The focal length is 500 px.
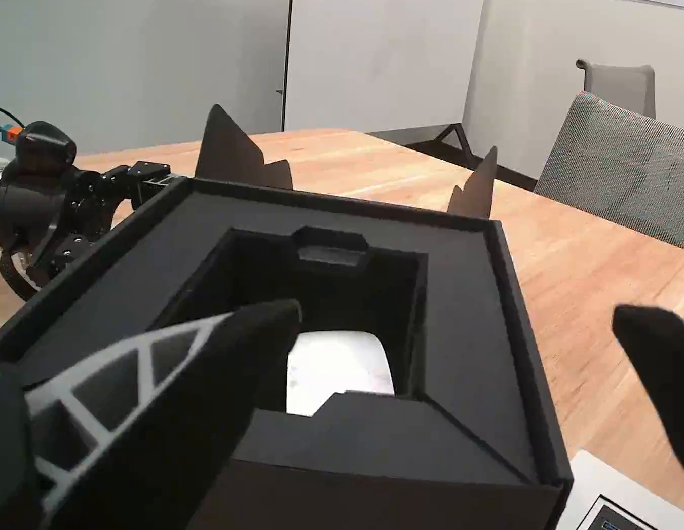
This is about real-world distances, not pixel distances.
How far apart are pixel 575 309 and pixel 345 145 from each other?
0.581m

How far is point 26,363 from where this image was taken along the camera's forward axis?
0.615 ft

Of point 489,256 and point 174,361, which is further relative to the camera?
point 489,256

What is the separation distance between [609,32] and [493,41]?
73.1 centimetres

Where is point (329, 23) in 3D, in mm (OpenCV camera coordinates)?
(-87, -1008, 1985)

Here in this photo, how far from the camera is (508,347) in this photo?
233mm

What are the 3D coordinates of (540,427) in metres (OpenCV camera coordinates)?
(0.074, 0.064, 0.185)

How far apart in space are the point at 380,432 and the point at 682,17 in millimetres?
2522

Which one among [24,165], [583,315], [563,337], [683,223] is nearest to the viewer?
[24,165]

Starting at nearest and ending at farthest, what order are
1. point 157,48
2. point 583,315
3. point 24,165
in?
point 24,165 < point 583,315 < point 157,48

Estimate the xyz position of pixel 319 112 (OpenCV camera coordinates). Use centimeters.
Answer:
(-12.1, -67.2, 218.6)

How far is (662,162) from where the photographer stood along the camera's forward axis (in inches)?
29.26

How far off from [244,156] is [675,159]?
2.335 feet

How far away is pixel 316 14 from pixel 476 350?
201.9 centimetres

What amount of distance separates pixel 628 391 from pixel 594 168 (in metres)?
0.555

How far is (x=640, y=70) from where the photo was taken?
4.917 feet

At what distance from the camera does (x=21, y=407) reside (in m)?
0.065

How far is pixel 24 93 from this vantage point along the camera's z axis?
5.635 feet

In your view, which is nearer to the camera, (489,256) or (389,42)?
(489,256)

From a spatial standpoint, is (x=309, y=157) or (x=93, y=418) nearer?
(x=93, y=418)

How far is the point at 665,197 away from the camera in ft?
2.438

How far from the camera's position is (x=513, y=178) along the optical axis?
9.238ft

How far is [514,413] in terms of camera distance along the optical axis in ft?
0.646
